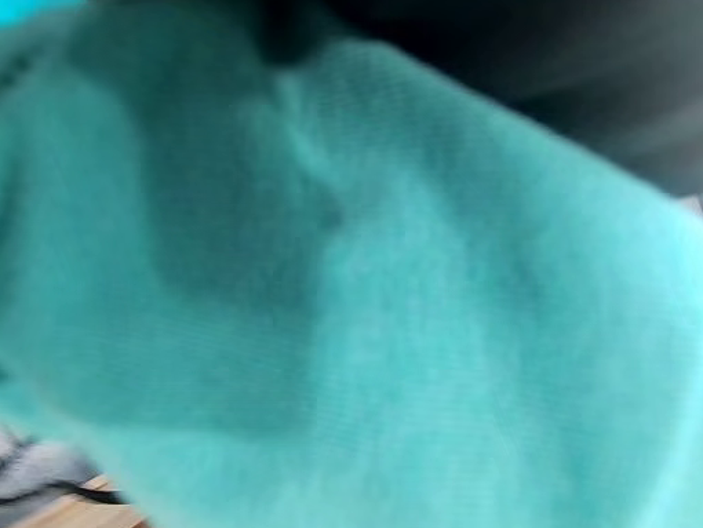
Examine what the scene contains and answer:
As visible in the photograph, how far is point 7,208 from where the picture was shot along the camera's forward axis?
0.174 ft

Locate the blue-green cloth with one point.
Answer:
(360, 343)

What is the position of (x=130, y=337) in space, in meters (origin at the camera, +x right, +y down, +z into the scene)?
(-0.029, 0.010, 0.053)

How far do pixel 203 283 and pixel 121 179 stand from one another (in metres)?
0.018

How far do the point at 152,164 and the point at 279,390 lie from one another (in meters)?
0.035

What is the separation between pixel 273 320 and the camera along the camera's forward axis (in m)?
0.054

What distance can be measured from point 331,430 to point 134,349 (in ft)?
0.092

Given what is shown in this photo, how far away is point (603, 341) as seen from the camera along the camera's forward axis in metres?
0.055

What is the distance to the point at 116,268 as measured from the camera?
54 millimetres

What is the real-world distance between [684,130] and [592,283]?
3.7cm

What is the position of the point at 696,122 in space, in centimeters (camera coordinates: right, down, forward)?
(5.4, -2.2, 6.9)

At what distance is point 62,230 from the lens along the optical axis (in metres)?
0.053

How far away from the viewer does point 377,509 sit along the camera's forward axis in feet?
0.173

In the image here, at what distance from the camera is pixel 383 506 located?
53 mm

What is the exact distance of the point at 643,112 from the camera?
0.067 m
